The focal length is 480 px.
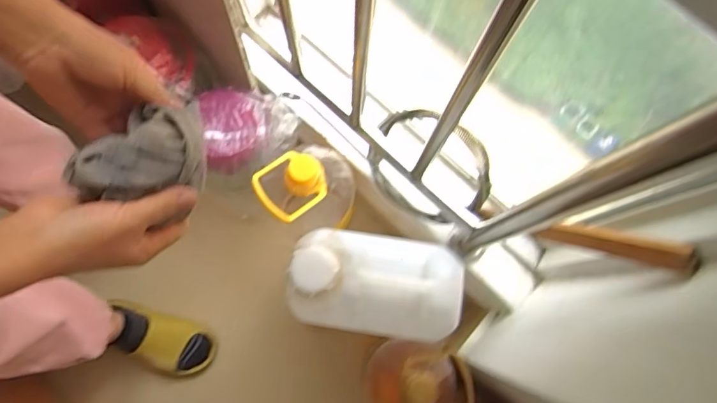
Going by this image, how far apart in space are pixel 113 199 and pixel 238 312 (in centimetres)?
71.3

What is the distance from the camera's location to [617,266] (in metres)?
0.580

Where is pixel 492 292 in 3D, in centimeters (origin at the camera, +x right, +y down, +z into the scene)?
(22.8, 15.5, 81.3)

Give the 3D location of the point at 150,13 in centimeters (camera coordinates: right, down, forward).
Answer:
(-36.0, -32.5, 82.4)

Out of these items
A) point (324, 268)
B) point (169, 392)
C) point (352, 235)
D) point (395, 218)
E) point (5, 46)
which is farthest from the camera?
point (169, 392)

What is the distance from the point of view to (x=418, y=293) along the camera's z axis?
66.6 cm

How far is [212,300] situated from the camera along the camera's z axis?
3.350 ft

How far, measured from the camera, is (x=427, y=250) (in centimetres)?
73.9

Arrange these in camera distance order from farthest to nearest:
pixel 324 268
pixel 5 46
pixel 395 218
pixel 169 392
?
pixel 169 392 → pixel 395 218 → pixel 324 268 → pixel 5 46

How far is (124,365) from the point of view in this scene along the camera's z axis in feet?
3.292

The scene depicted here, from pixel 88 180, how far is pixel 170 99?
0.355ft

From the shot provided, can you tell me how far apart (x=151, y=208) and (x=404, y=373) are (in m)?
0.461

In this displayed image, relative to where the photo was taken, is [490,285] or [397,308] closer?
[397,308]

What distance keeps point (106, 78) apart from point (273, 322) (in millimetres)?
732

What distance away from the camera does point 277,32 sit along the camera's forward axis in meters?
0.877

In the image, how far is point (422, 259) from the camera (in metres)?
0.736

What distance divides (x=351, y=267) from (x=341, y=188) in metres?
0.162

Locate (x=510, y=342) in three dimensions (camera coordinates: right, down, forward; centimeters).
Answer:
(22.7, 21.0, 71.2)

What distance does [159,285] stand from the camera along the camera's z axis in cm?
100.6

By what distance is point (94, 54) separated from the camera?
373mm

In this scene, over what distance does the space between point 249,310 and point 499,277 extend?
53.4 cm

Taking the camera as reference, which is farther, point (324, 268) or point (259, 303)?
point (259, 303)

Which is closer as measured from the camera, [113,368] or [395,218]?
[395,218]
